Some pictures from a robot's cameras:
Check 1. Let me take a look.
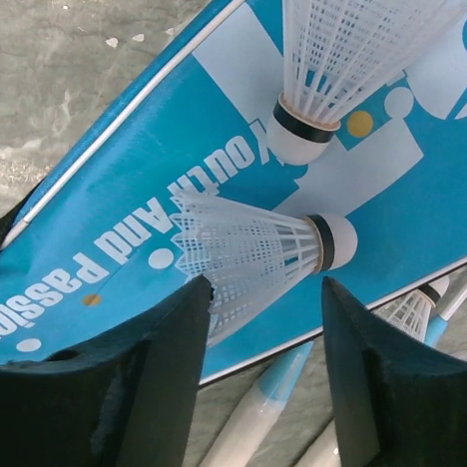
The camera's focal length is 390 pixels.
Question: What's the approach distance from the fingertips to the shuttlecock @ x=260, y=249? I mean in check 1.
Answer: That'd be 1.5cm.

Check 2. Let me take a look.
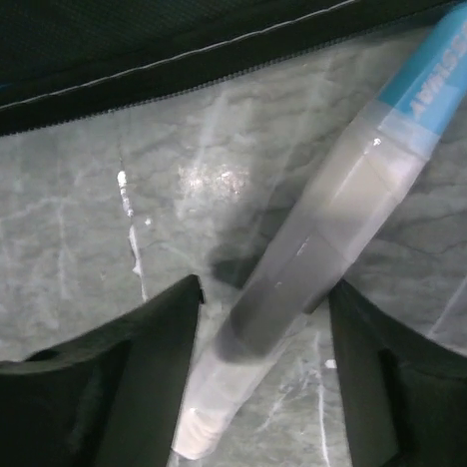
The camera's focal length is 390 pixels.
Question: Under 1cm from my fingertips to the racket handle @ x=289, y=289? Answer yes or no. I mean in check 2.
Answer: no

